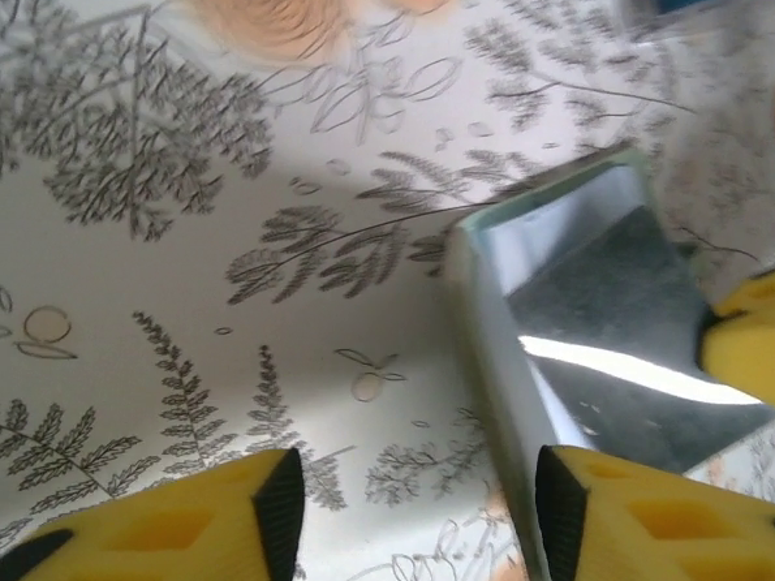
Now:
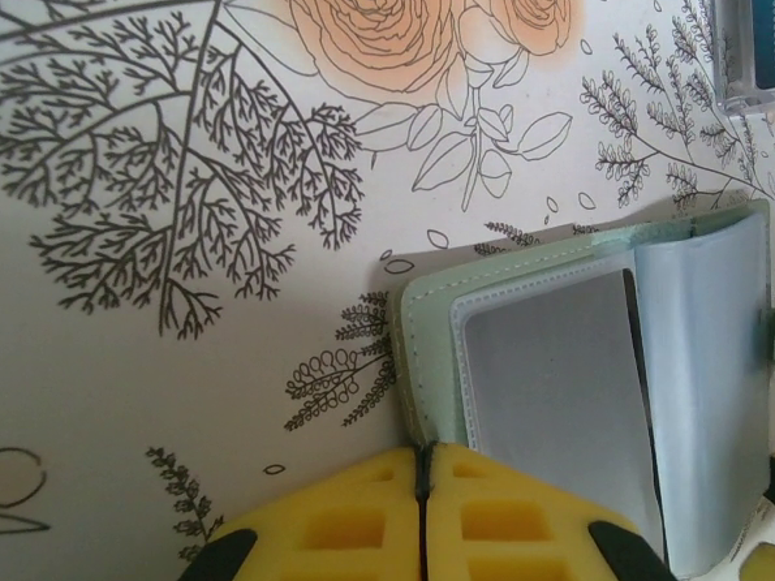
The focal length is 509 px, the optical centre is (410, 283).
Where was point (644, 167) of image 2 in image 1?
[542, 97]
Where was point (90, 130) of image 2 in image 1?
[71, 109]
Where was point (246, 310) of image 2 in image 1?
[190, 222]
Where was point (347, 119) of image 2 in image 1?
[253, 84]
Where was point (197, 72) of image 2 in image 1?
[137, 63]
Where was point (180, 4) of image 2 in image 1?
[121, 17]
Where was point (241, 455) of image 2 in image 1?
[197, 319]
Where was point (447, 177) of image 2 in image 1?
[341, 120]
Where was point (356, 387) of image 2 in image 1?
[281, 276]
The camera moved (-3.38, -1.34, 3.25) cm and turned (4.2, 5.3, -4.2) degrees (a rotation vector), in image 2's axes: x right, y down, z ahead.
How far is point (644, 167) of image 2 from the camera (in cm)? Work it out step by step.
Same point in image 1: (542, 97)
Lens distortion: small
With the camera's turn undone = (542, 97) rotated by (-4.2, -5.3, 4.2) degrees = (502, 149)
Parallax in x = 502 − 644 = -142 px
Pixels from centre = 502 − 410 = 92 px
Depth = (focal length × move right − pixels from centre × move ahead) / parallax = (509 × (-3.38) − 92 × 3.25) / (-142) = (-1720.42 − 299) / (-142) = -2019.42 / (-142) = 14.2 cm
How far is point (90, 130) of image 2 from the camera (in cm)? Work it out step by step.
Same point in image 1: (71, 109)
Lens distortion: small
With the camera's turn undone = (71, 109) rotated by (-4.2, -5.3, 4.2) degrees = (21, 113)
Parallax in x = 21 − 90 = -69 px
Pixels from centre = 21 − 410 = -389 px
Depth = (focal length × move right − pixels from centre × move ahead) / parallax = (509 × (-3.38) − (-389) × 3.25) / (-69) = (-1720.42 − (-1264.25)) / (-69) = -456.17 / (-69) = 6.6 cm
